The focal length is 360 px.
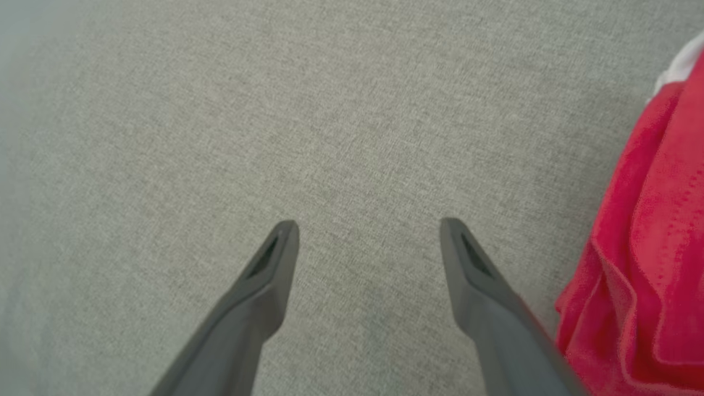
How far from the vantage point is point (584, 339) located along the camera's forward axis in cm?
12.1

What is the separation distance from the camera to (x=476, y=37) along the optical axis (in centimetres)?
19.0

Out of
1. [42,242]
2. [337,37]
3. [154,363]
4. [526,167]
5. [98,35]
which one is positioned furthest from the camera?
[98,35]

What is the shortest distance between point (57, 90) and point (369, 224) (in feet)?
0.99

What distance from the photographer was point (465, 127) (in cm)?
17.4

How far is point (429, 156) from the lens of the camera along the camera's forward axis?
6.86 inches

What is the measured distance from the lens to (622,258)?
0.11 m

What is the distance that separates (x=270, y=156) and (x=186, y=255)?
0.238ft

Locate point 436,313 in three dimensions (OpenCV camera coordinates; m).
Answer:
(0.036, 0.049, 0.152)

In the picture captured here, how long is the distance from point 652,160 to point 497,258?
0.07 metres

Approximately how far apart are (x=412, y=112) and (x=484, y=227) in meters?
0.07

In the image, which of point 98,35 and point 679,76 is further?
point 98,35

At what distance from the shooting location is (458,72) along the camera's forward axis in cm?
18.6

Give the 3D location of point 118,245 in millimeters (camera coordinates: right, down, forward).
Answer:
(-144, 29, 219)

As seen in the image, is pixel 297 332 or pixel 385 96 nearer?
pixel 297 332

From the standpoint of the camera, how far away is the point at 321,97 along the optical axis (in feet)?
0.67

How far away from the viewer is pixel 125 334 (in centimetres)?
20.2

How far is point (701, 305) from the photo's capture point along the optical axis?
9.3 cm

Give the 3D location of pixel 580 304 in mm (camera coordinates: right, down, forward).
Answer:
(81, 38, 125)

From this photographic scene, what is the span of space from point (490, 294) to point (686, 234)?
2.64 inches

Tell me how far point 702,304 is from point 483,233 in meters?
0.07

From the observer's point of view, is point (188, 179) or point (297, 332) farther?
point (188, 179)

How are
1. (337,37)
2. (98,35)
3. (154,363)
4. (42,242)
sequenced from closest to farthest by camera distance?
(154,363), (337,37), (42,242), (98,35)
